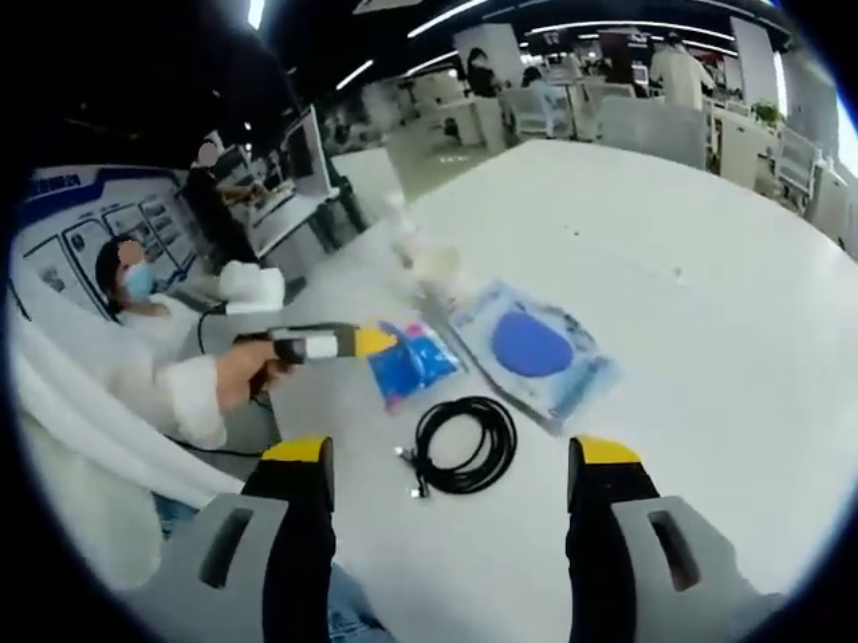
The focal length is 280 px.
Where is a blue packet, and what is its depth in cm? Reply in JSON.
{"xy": [421, 361], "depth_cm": 34.4}
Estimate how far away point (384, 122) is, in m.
4.114
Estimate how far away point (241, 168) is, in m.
3.241
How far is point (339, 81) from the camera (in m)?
3.362
